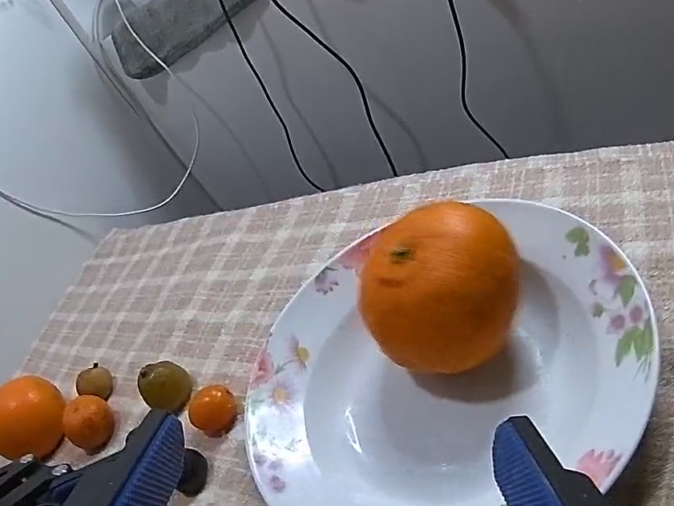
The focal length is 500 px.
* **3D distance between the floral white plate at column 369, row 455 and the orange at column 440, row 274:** 9.0 centimeters
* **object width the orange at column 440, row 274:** 5.8 centimeters
